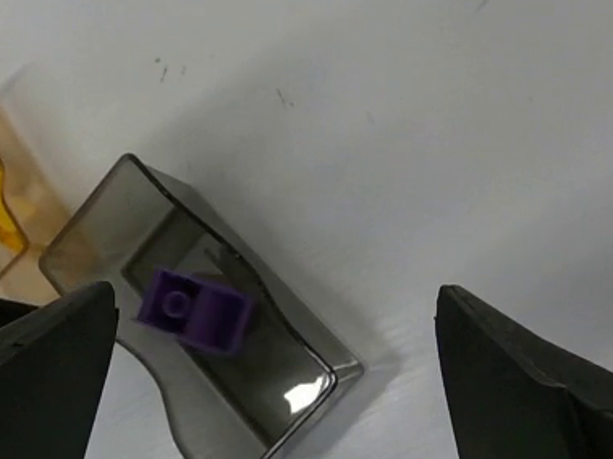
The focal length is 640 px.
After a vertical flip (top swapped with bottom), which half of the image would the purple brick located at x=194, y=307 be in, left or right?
left

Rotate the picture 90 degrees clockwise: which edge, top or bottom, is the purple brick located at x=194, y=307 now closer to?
top

